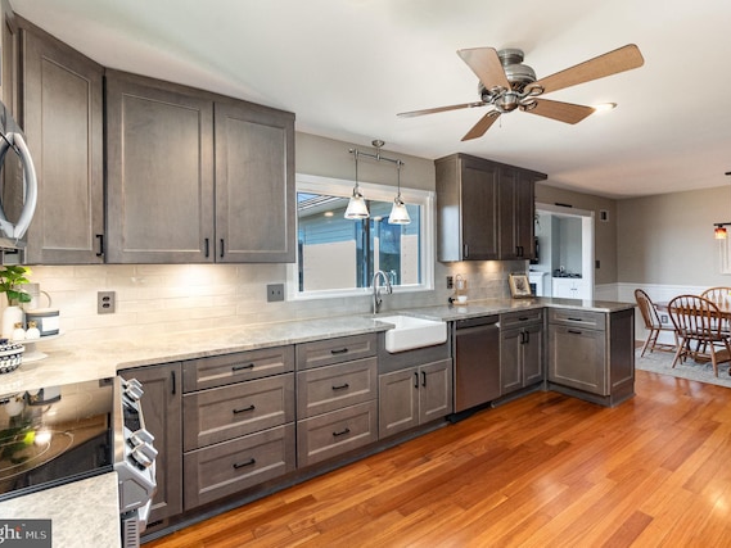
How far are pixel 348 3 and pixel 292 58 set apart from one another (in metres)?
0.51

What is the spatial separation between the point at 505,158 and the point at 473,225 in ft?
2.43

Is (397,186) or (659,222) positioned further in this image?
(659,222)

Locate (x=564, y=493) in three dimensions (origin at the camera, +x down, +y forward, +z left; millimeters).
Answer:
(1256, 2231, -1141)

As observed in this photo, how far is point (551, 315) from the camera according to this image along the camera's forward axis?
151 inches

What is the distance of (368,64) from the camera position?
2.00m

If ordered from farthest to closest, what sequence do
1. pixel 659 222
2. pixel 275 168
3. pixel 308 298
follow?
pixel 659 222 > pixel 308 298 > pixel 275 168

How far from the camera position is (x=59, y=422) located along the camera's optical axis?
1.15 meters

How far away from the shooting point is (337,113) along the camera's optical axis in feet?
8.67

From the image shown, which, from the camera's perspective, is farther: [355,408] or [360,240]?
[360,240]

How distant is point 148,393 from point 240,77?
5.47ft

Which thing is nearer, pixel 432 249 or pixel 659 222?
pixel 432 249

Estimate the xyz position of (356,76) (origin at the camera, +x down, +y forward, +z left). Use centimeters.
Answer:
(-106, 212, 5)

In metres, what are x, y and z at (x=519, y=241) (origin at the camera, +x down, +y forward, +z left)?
(-0.34, 4.19, -1.65)

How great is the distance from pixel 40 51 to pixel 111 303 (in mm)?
1249

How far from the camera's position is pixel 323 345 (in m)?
2.42

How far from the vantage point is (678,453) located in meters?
2.64

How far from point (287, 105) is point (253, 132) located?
0.91 feet

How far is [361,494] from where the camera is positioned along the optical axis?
7.42 feet

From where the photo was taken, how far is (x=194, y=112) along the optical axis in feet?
7.34

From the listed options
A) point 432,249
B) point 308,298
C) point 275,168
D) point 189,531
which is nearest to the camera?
point 189,531

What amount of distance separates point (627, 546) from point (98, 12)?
3257mm

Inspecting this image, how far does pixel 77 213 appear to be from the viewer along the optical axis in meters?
1.88
